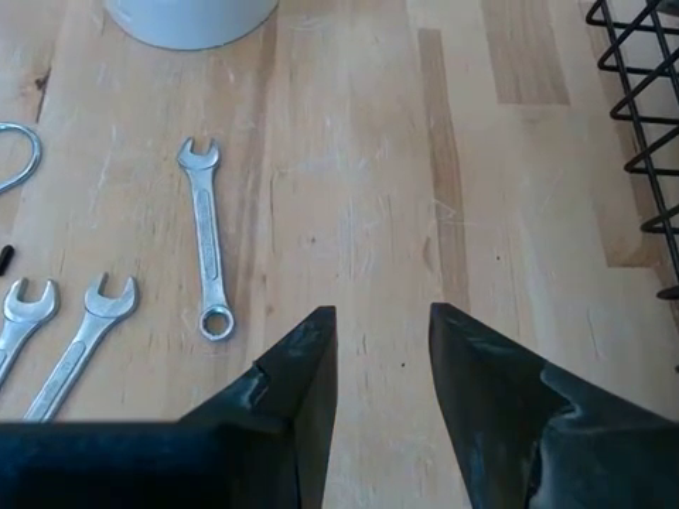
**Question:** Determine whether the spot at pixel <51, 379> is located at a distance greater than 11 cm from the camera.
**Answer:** Yes.

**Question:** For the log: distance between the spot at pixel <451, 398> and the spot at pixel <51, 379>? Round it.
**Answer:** 19 cm.

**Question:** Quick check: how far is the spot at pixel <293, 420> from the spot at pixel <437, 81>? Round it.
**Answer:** 26 cm.

